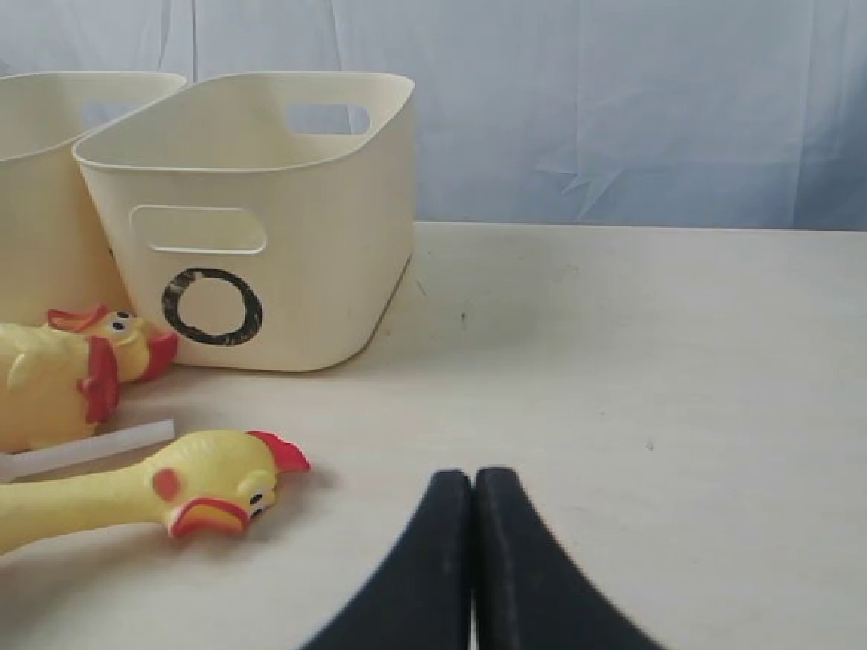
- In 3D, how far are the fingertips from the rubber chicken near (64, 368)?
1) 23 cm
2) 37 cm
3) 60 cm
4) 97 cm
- 2) 37 cm
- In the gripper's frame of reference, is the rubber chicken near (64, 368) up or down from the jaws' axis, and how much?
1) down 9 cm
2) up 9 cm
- 1) down 9 cm
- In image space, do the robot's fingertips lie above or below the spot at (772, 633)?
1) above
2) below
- 1) above
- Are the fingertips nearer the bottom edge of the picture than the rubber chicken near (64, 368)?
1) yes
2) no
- 1) yes
